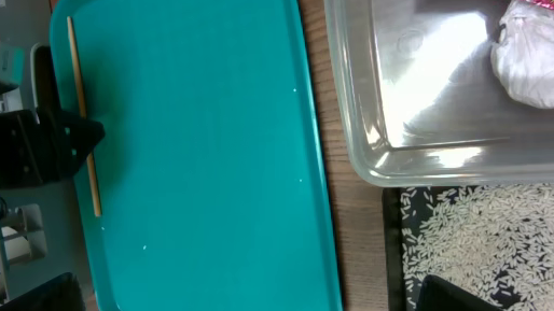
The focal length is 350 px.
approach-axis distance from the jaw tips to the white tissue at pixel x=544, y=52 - 14 cm
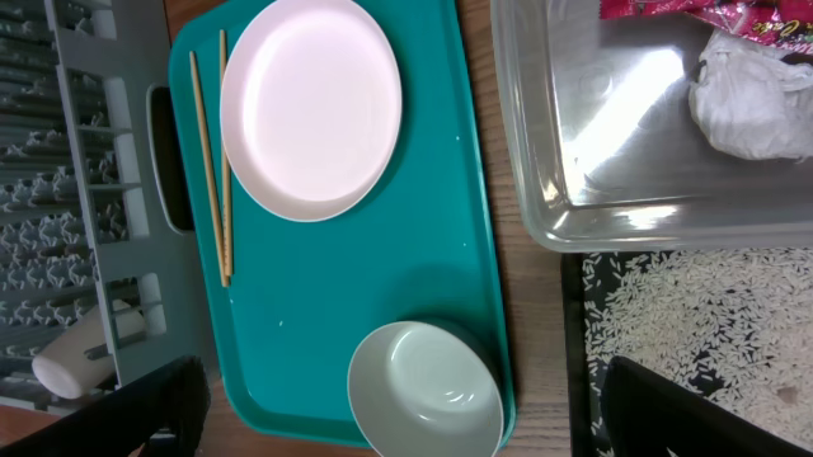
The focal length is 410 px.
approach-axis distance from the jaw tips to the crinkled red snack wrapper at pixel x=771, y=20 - 15 cm
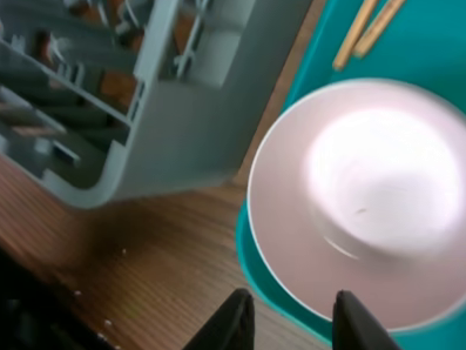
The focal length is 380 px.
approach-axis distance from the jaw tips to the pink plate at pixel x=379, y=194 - 12 cm
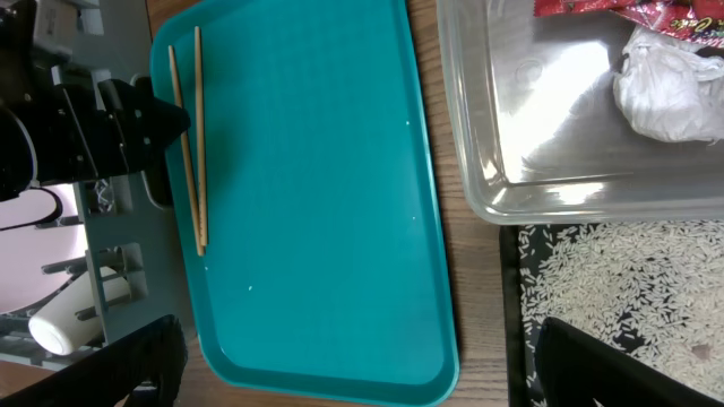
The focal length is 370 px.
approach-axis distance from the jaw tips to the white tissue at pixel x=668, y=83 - 14 cm
